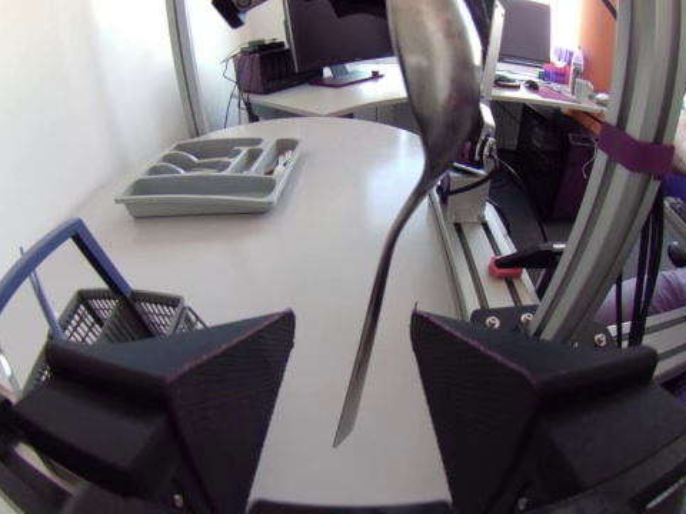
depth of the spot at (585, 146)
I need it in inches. 47.9 inches
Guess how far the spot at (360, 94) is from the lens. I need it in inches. 45.2 inches
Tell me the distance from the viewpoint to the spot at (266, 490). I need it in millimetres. 223 millimetres
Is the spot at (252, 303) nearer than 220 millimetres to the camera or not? No
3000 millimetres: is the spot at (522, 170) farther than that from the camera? No
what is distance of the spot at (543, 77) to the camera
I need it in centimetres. 154.0 centimetres
